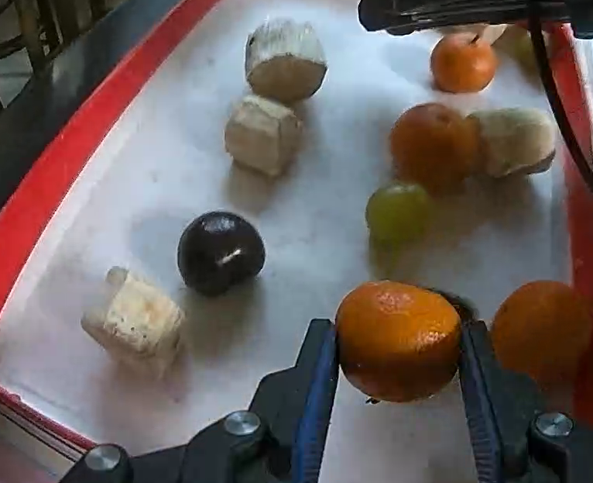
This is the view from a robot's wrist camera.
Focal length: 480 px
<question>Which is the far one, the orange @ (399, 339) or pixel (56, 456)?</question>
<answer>pixel (56, 456)</answer>
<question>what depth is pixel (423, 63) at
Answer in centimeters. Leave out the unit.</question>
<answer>24.0</answer>
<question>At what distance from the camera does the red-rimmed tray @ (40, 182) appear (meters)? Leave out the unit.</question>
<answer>0.158</answer>
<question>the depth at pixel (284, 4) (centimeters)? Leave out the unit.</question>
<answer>26.2</answer>
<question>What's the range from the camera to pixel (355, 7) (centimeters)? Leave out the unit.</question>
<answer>26.6</answer>
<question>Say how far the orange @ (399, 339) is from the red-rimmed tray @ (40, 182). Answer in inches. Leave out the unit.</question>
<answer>5.4</answer>
